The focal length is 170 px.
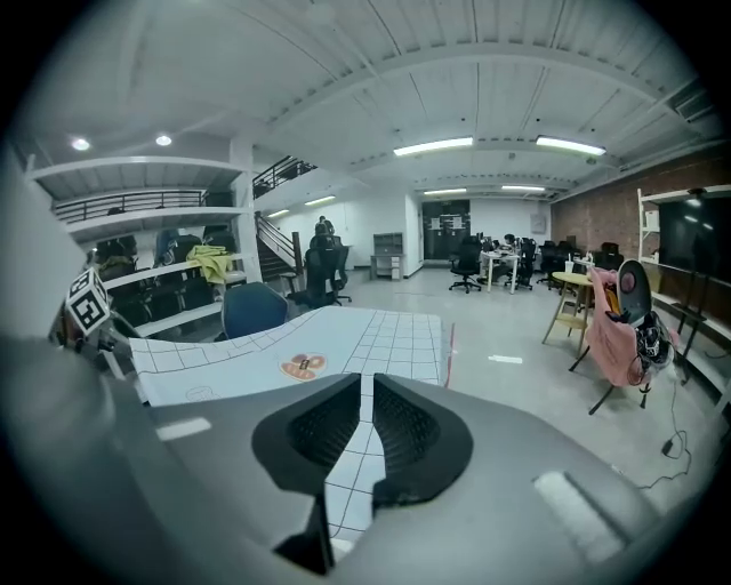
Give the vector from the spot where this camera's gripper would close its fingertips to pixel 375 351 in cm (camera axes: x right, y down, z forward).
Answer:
(2.8, 14.1, 42.6)

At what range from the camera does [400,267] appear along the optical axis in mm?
4519

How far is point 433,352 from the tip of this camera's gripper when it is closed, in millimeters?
467

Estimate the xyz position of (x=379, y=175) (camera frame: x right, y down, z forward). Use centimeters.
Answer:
(29.1, -298.2, 397.0)

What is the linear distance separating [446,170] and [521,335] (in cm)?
406.0

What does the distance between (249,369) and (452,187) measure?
18.368 ft

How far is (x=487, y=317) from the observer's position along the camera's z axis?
82.89 inches

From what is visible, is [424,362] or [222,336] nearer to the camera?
[424,362]

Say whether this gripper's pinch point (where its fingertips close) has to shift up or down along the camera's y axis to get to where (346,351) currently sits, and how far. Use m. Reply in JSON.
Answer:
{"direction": "down", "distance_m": 0.145}

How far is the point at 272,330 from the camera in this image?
67.2cm

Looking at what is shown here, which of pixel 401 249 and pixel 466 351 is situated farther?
pixel 401 249

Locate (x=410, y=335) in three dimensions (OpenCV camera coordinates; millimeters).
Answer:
(154, 164, 611)

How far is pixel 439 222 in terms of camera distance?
5403mm

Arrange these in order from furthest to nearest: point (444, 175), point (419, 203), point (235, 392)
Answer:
point (419, 203)
point (444, 175)
point (235, 392)

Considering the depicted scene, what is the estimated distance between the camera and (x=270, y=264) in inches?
182.95

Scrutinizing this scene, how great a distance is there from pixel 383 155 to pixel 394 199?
1.403m

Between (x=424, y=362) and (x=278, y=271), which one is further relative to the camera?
(x=278, y=271)

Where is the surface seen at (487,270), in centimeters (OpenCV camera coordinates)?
(276.4, -47.6, 354.7)

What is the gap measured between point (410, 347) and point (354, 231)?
4.928 m

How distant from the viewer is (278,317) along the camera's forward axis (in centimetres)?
108.4

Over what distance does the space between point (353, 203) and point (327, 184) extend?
95.0 centimetres

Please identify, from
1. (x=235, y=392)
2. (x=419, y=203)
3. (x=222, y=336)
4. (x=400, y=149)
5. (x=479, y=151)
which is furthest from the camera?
(x=419, y=203)

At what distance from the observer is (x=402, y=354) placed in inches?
19.90

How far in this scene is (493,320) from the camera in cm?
197.2

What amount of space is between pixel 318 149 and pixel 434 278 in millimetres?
4038

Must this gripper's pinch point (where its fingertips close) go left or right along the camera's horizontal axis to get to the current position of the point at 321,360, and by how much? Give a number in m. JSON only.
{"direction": "left", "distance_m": 0.136}

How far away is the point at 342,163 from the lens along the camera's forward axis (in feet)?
10.462
